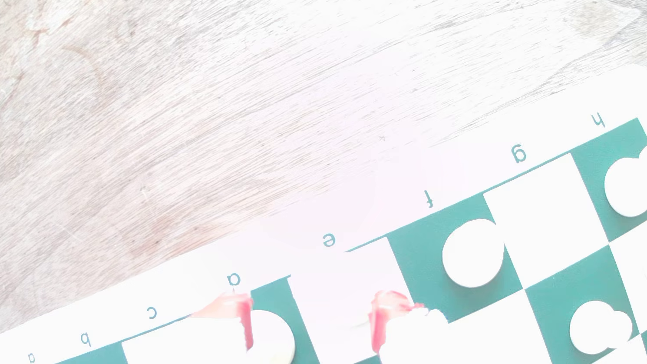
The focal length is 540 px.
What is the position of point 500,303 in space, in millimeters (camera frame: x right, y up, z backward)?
(62, -42, -175)

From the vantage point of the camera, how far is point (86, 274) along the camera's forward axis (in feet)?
0.689

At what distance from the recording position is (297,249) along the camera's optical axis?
19.5cm

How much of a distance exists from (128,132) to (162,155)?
23 mm

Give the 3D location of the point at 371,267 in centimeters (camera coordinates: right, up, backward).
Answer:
(1.7, -3.0, -18.8)

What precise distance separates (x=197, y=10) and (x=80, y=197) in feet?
0.334

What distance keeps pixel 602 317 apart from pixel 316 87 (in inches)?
5.59

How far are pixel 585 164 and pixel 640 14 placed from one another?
8.6 cm

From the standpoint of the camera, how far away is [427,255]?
18.5 cm

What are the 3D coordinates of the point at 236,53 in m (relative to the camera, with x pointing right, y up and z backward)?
(-0.037, 0.055, -0.222)

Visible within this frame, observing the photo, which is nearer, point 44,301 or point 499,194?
point 499,194

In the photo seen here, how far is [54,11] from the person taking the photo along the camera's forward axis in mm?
258

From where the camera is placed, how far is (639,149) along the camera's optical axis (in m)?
0.178

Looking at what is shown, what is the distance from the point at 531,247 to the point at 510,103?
0.056 meters

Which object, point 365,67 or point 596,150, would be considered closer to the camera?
point 596,150

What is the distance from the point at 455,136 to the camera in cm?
19.4

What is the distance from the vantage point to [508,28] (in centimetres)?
20.1

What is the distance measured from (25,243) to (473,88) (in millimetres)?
214

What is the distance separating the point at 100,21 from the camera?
9.67 inches

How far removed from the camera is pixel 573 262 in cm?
17.3
